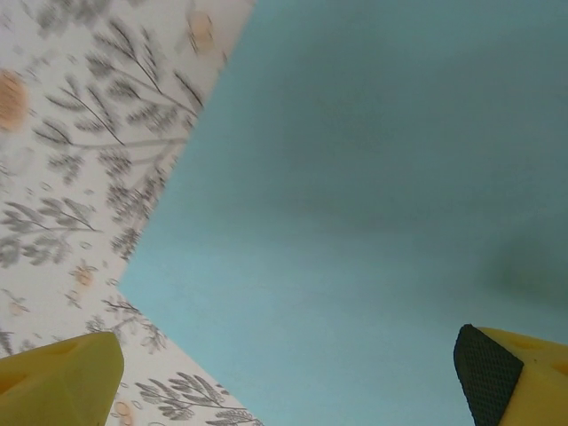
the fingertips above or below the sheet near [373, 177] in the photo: below
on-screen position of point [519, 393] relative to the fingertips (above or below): below
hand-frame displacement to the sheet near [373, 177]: 2.8 cm right, 3.3 cm up, 4.2 cm forward
